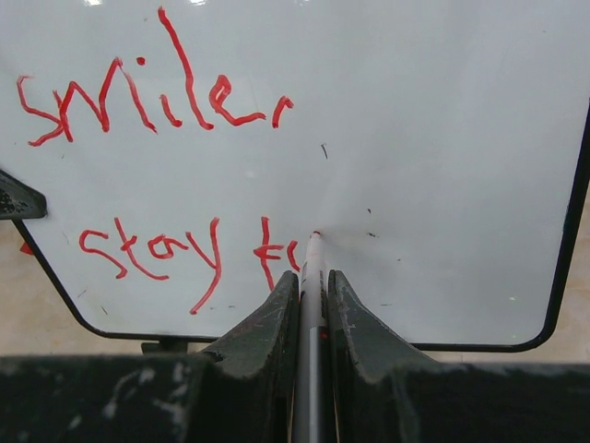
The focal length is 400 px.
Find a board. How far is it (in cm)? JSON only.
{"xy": [217, 128], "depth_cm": 17.9}
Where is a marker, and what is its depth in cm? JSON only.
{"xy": [312, 378], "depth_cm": 8.2}
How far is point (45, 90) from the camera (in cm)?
18.2
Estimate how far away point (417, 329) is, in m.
0.227
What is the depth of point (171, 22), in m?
0.157
